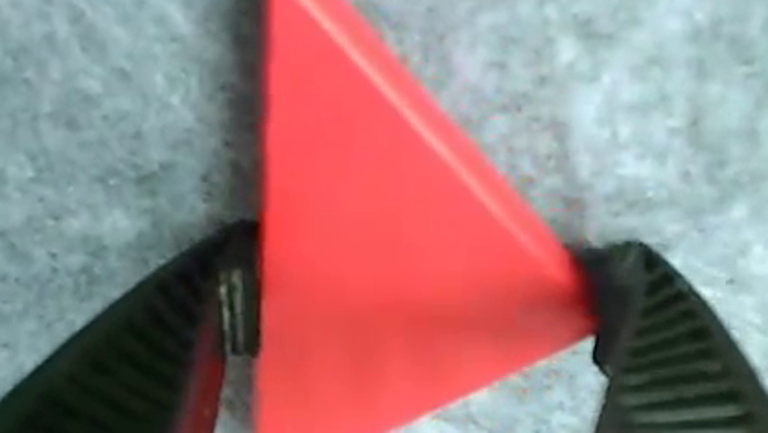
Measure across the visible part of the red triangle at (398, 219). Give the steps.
Physical size ~ 3.6 cm
Edges: (264, 215), (543, 224)
Size in pixels = sqrt((543 - 264)**2 + (224 - 215)**2) = 279 px
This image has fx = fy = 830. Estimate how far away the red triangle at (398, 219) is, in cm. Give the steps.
Distance from the camera = focal length * physical size / size in pixels = 830 * 3.6 / 279 = 10.7 cm
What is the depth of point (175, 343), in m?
0.096
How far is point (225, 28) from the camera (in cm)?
10.5
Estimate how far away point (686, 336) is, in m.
0.096
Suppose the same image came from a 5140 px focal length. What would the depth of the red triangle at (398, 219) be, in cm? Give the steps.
Distance from the camera = focal length * physical size / size in pixels = 5140 * 3.6 / 279 = 66.3 cm
